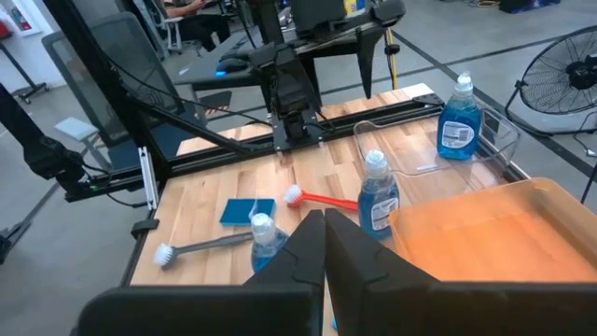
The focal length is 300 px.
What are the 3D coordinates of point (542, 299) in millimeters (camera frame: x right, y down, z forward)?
(29, 15, 35)

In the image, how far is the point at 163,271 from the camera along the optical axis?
56.4cm

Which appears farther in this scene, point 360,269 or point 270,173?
point 270,173

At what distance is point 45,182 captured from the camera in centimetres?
267.7

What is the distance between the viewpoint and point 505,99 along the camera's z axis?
221.9 centimetres

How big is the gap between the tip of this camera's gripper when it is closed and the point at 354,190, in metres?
0.525

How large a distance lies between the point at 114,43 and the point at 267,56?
4.919ft

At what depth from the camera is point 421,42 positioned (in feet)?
11.201

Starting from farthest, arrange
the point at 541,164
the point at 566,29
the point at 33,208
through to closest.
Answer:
the point at 566,29, the point at 33,208, the point at 541,164

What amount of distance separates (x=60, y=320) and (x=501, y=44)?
4052 millimetres

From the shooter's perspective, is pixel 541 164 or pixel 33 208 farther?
pixel 33 208

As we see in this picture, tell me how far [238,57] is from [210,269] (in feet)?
2.846

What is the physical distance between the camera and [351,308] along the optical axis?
0.072 meters

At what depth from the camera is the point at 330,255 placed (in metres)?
0.088

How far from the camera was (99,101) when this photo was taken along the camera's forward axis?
1.607 metres

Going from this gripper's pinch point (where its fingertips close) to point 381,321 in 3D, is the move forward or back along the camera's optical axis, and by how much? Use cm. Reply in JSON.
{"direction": "back", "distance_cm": 5.5}

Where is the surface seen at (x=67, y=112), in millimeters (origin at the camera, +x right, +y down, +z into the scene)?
(-2790, -709, 3674)

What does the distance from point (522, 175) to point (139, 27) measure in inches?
71.05

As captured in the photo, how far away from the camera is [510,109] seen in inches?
81.20

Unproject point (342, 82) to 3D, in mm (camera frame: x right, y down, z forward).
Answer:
(464, -862, 2972)

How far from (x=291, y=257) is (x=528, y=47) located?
144.14 inches

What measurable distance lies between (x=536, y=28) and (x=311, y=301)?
163.44 inches

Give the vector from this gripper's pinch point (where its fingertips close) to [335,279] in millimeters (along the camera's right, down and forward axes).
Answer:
(1, 12, -24)

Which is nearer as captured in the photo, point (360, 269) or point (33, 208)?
point (360, 269)

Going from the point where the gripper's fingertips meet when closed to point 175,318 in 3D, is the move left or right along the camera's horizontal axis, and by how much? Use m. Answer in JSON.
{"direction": "left", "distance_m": 0.025}

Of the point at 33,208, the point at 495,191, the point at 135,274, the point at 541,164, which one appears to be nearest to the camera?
the point at 495,191

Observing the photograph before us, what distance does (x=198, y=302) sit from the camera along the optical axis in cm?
3.5
